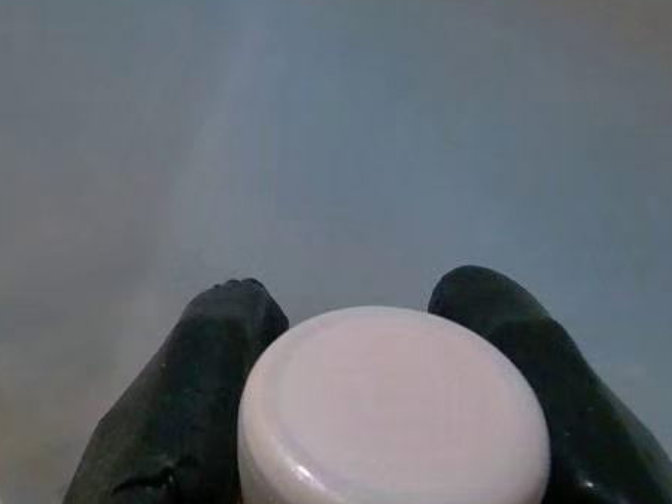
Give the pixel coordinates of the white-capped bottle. [391, 455]
